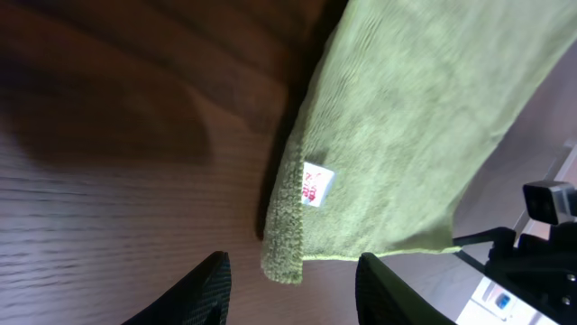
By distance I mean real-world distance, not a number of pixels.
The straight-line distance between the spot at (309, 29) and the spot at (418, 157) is 0.145 m.
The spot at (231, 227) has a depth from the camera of 0.142 m.
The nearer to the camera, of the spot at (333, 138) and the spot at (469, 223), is the spot at (333, 138).
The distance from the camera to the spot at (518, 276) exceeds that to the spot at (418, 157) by 0.058 m.
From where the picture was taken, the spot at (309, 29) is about 0.122 m away.
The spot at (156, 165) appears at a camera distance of 0.105 m.
